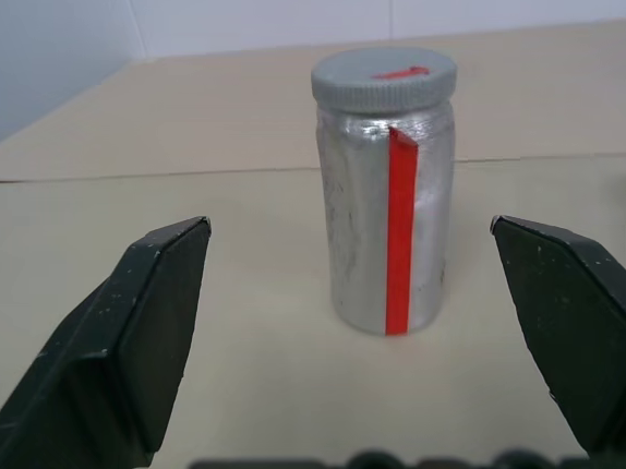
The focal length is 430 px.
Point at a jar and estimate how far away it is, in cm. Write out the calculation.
Location: (386, 218)
Opposite edges: (323, 191), (450, 191)
Span in pixels = 450 - 323 = 127 px
Real span: about 4.7 cm
Depth = focal length * real span / span in pixels = 430 * 4.7 / 127 = 15.9 cm
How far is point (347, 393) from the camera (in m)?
0.16
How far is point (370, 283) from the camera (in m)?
0.17
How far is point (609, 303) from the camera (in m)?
0.07
